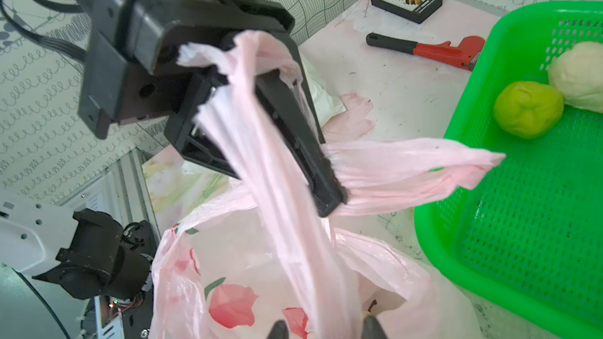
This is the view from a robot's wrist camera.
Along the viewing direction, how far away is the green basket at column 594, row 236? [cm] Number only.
31.6
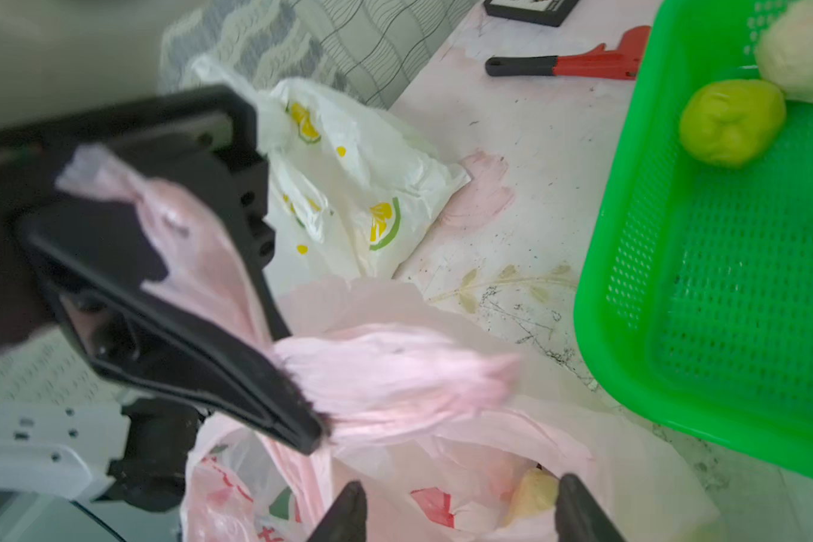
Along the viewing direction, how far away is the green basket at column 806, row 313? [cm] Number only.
29.1
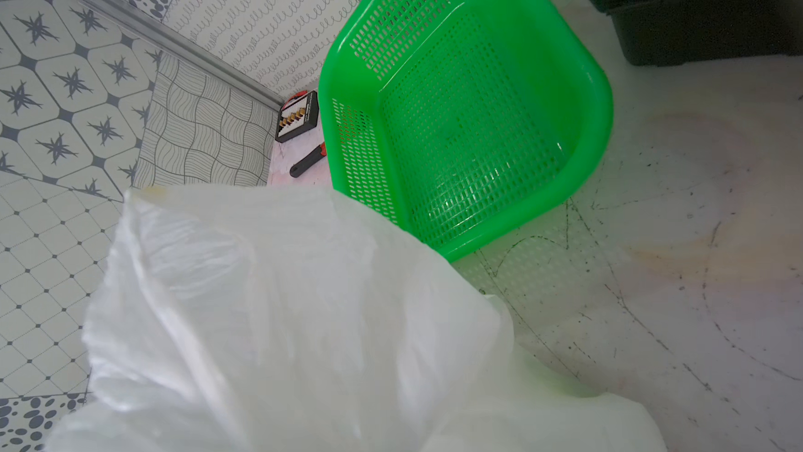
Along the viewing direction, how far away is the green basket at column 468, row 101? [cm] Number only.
38.6
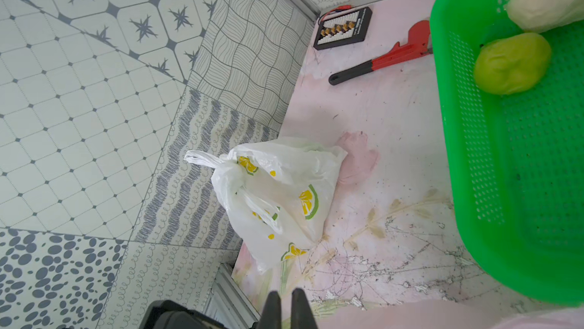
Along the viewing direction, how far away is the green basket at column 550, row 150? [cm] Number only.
30.0
